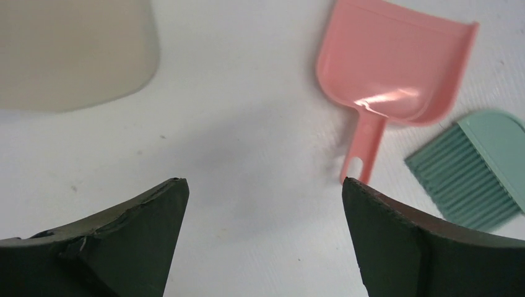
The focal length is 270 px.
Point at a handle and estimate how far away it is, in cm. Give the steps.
Pixel: (363, 148)
Endpoints: (350, 146), (376, 154)
Span in the image = sqrt((376 - 350)**2 + (154 - 146)**2) = 27 px
Actual span ~ 2.9 cm
Depth = focal length * actual span / span in the image = 270 * 2.9 / 27 = 29.0 cm
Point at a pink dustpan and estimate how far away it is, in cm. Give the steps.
Pixel: (394, 55)
Endpoints: (317, 73), (446, 113)
Span in the image = sqrt((446 - 317)**2 + (113 - 73)**2) = 135 px
Actual span ~ 14.2 cm
Depth = focal length * actual span / span in the image = 270 * 14.2 / 135 = 28.4 cm
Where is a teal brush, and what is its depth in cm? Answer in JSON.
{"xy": [467, 167], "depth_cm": 28.3}
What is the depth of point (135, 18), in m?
0.31
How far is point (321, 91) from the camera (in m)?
0.30
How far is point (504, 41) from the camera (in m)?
0.28
